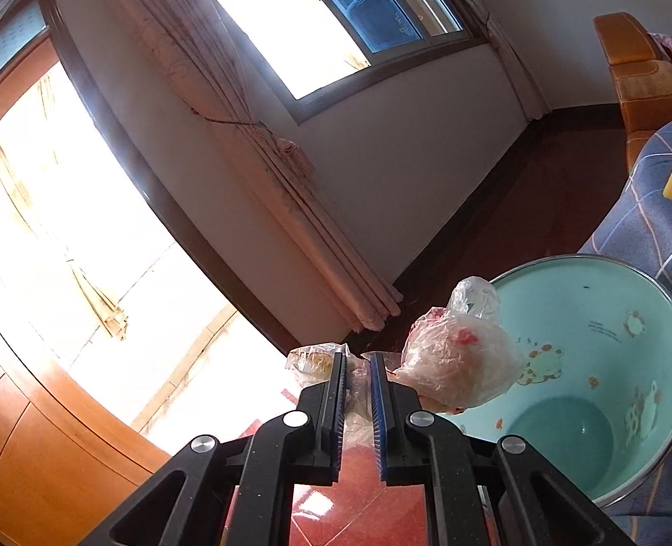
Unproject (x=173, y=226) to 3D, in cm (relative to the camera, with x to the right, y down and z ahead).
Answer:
(-49.7, -14.6, 81.3)

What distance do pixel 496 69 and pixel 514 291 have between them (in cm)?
226.5

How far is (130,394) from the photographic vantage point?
6.593 ft

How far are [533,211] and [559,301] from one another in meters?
1.300

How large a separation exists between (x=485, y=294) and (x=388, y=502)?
30.70 inches

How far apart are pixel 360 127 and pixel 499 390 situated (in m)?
1.183

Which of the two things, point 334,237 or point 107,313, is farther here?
point 107,313

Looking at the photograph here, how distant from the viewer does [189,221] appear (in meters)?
0.832

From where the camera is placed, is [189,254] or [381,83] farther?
[381,83]

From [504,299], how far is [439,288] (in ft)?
3.399

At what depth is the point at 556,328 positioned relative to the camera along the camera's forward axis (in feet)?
0.825

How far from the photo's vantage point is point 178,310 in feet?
7.187

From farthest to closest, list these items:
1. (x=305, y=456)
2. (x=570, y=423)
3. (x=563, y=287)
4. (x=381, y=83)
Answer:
(x=381, y=83) → (x=570, y=423) → (x=563, y=287) → (x=305, y=456)

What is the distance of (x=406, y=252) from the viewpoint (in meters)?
1.288

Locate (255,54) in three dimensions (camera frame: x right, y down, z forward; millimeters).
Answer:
(-306, -792, 842)

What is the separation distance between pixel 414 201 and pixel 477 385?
4.124ft

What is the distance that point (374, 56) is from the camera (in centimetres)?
116.5

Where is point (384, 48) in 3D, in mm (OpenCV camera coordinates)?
(229, -1181, 1224)

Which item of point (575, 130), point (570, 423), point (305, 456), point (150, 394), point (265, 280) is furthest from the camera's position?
point (150, 394)

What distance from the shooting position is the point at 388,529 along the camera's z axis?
1.834 feet

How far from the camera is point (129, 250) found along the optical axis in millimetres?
1785

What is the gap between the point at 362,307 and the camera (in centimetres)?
101.5

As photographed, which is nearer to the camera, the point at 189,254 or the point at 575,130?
the point at 189,254
